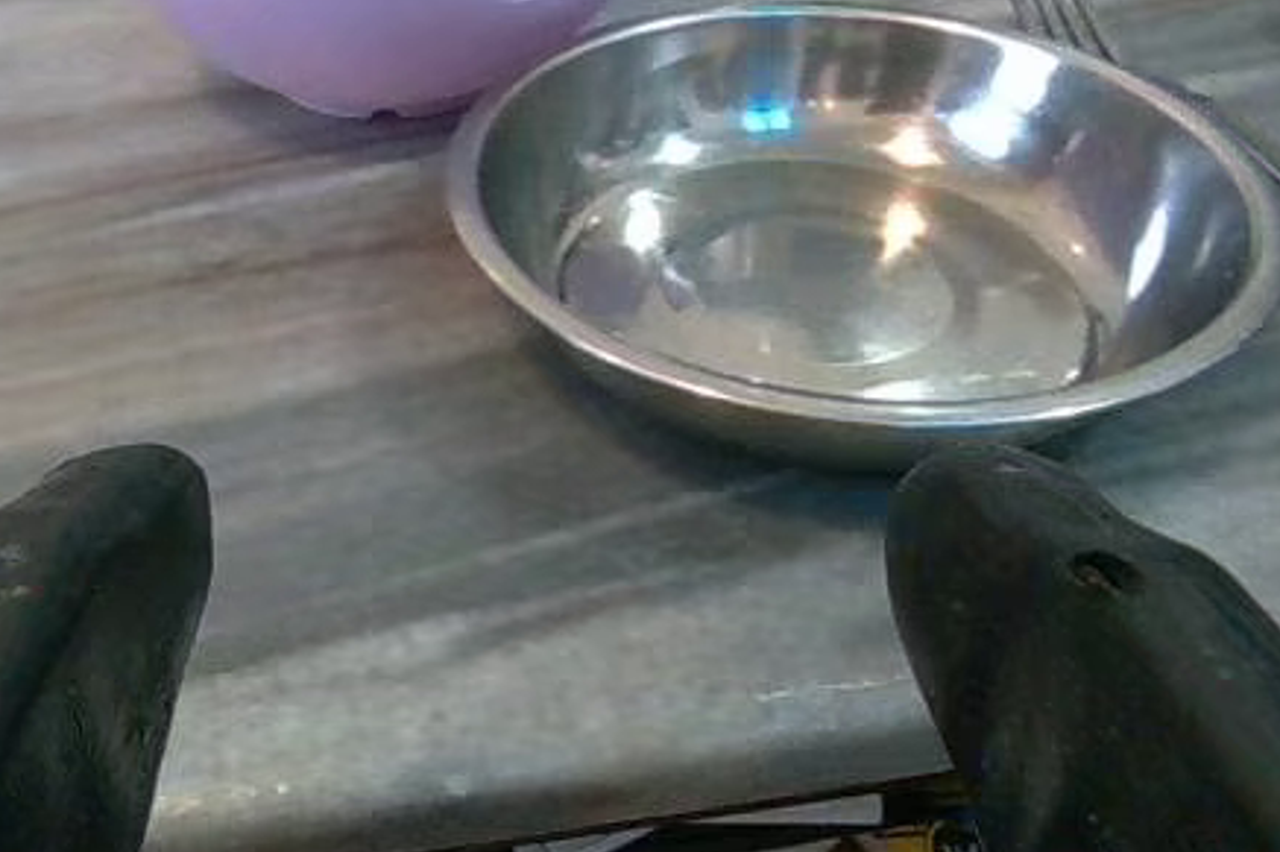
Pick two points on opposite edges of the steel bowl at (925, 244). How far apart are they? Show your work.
Physical span ≈ 13.5 cm
Edges: (447, 176), (1279, 295)
Span in pixels = √((1279 − 447)² + (295 − 176)²) = 840 px
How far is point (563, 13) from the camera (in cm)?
25.6
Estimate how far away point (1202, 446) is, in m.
0.197
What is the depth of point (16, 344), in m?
0.232
